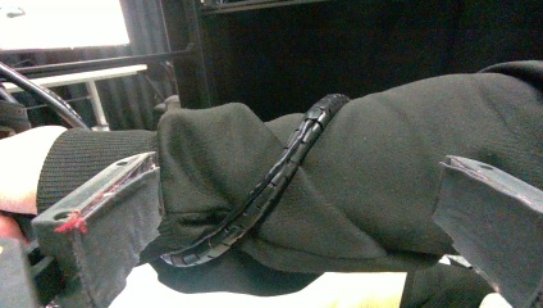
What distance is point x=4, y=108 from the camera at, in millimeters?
about 174 millimeters

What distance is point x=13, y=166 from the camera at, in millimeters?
about 140 millimeters

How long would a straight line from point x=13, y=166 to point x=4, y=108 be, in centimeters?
about 6.2 centimeters

